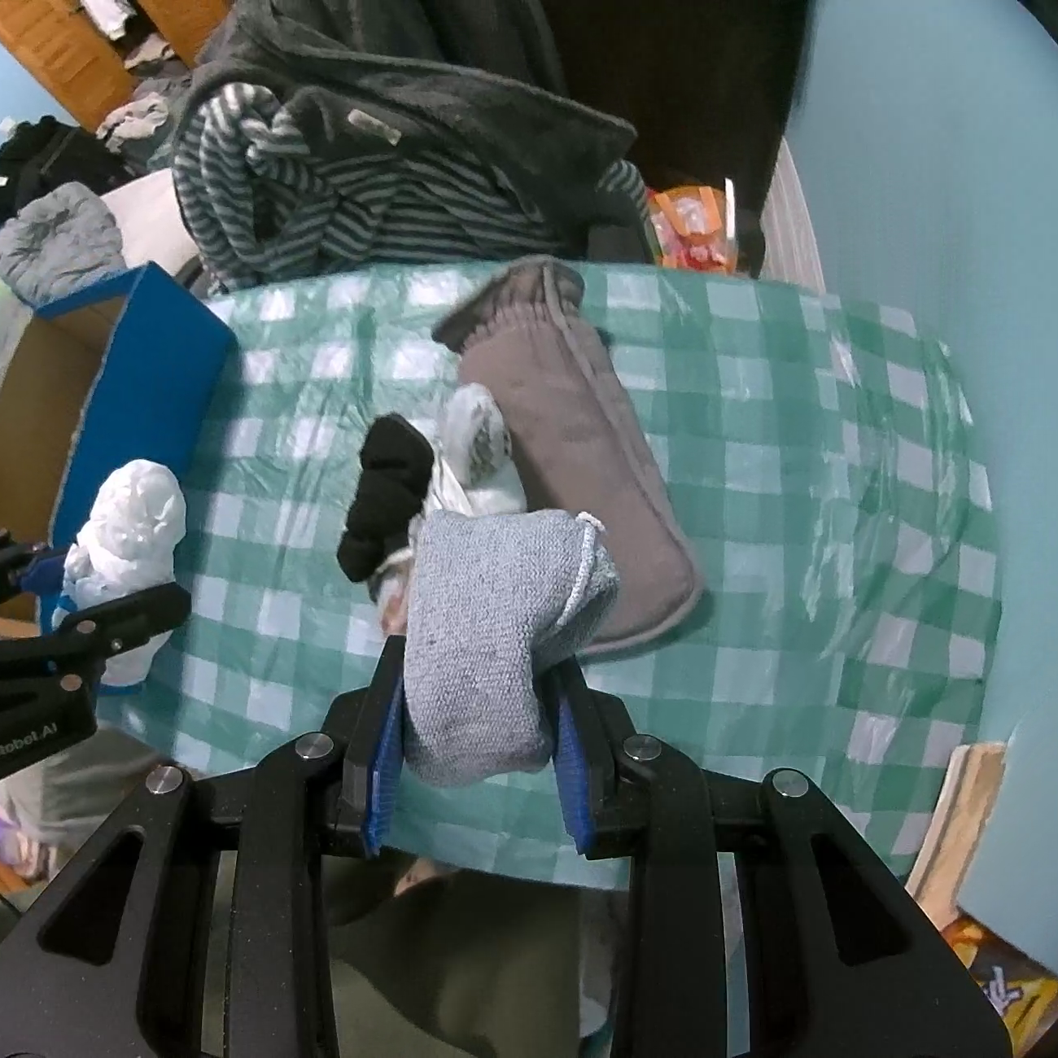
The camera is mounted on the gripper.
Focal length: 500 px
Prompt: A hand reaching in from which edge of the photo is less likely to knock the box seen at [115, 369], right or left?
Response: right

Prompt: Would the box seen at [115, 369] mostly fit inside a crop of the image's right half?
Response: no

